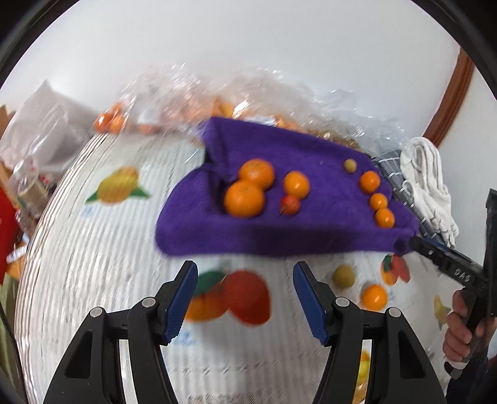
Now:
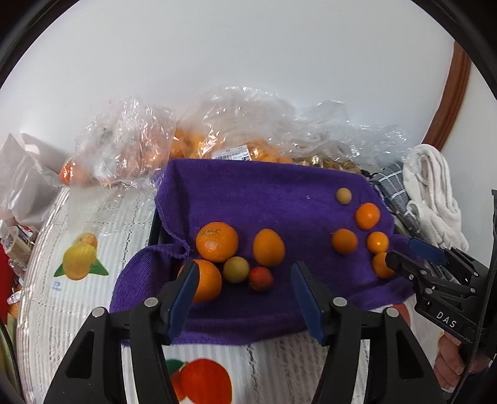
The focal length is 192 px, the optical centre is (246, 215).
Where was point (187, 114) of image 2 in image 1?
[223, 85]
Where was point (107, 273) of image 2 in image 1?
[151, 196]
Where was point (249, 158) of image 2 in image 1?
[276, 125]
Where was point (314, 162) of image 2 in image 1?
[326, 137]
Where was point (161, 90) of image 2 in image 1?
[200, 63]
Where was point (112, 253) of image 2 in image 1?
[156, 182]
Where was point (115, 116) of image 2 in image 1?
[162, 76]
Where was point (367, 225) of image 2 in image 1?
[370, 188]
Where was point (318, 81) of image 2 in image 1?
[333, 74]
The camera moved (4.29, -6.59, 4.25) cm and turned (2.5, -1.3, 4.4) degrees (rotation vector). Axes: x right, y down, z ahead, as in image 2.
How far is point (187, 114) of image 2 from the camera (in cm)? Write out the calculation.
In image 1: (223, 85)
Lens distortion: too large to triangulate
Depth by eye ≈ 27.4 cm
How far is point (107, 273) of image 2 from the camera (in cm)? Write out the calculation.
In image 1: (151, 196)
Lens distortion: too large to triangulate
Depth by eye ≈ 15.9 cm
